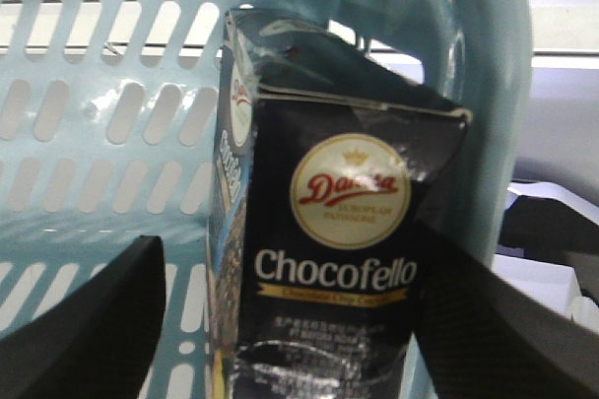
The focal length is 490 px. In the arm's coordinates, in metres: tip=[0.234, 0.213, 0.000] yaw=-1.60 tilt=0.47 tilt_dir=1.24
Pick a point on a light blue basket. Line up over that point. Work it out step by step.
Light blue basket: at (90, 130)
Spot straight below the gripper: (285, 268)
Gap right in the picture ≈ -0.146 m
Gap up in the picture ≈ 0.005 m
Picture right, in the arm's axes = (cos(yaw), sin(yaw)) = (cos(-1.60), sin(-1.60)) = (-0.029, -1.000)
Picture up, in the arm's axes = (-sin(yaw), cos(yaw)) = (1.000, -0.029)
Move = gap right * picture right + gap up * picture up = -0.146 * (-0.029, -1.000) + 0.005 * (1.000, -0.029) = (0.009, 0.146) m
New position = tip + move = (0.234, 0.213) + (0.009, 0.146) = (0.243, 0.359) m
Length of the move = sqrt(0.009^2 + 0.146^2) = 0.146 m
Lined up before the move (within 0.02 m)? 0.146 >= 0.02, so no
